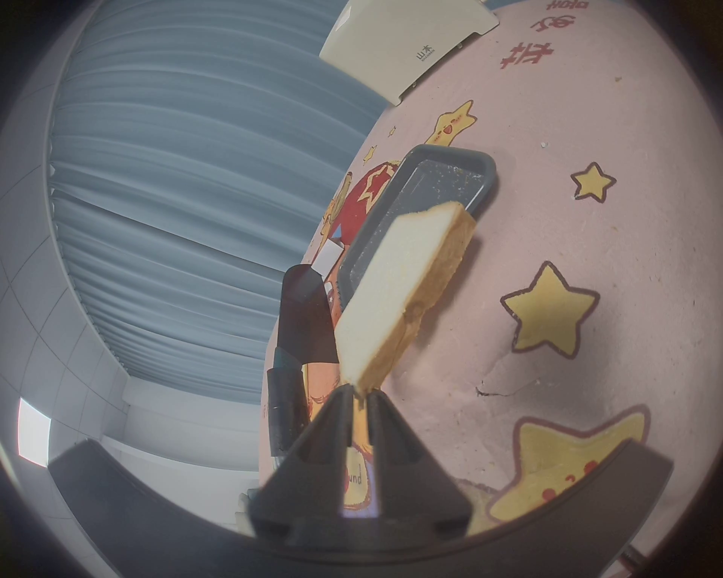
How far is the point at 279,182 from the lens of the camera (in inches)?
30.87

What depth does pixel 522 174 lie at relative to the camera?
73 mm

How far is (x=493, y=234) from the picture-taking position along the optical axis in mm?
84

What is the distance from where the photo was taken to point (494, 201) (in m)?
0.086

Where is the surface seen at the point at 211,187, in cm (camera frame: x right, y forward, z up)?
(-71.0, 72.3, 48.2)

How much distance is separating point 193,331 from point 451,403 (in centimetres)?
198.5

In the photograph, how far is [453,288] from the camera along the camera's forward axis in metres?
0.098

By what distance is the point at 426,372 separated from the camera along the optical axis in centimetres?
9.8

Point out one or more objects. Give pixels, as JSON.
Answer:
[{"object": "bread", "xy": [403, 290]}]

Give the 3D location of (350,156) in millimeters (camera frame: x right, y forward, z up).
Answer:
(-49, 765, 586)

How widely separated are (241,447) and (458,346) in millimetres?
4118

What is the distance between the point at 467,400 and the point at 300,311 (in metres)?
0.169

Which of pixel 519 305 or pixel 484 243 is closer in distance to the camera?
pixel 519 305

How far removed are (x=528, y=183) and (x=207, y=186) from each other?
1125 millimetres

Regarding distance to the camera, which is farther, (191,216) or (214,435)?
(214,435)

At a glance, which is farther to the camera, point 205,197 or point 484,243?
point 205,197

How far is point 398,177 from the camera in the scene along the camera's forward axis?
0.157 meters

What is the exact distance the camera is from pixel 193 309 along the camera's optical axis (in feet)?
3.891
